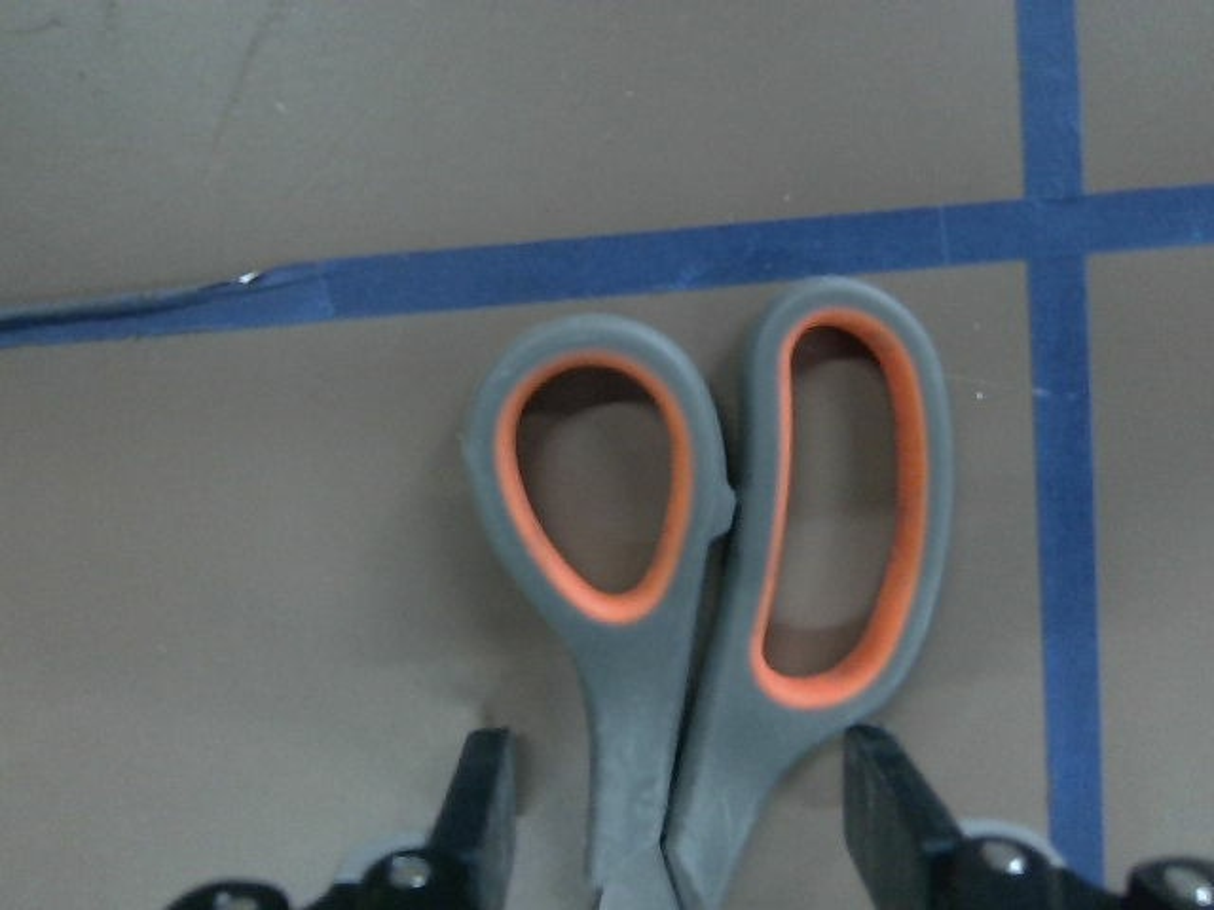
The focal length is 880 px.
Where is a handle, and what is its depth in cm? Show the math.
Pixel: (755, 706)
Opposite edges: (724, 586), (928, 621)
Size in the image = √((928 - 724)² + (621 - 586)²) = 207 px
Real size ≈ 3.6 cm
Depth = focal length × real size / size in the image = 880 × 3.6 / 207 = 15.3 cm
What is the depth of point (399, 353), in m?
0.15
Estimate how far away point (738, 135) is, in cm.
14.4
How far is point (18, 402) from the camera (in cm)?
14.5
